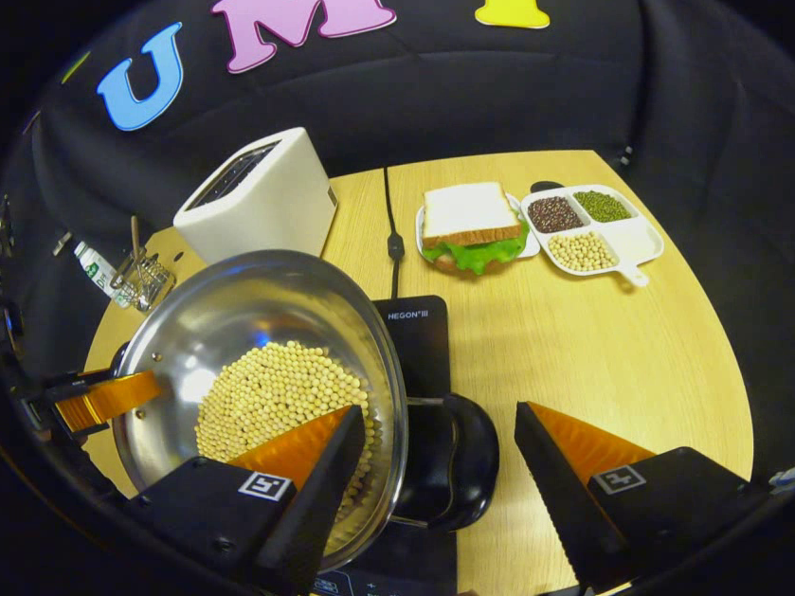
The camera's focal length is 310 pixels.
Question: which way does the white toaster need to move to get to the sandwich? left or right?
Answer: right

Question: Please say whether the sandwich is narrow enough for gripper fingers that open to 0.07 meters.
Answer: no

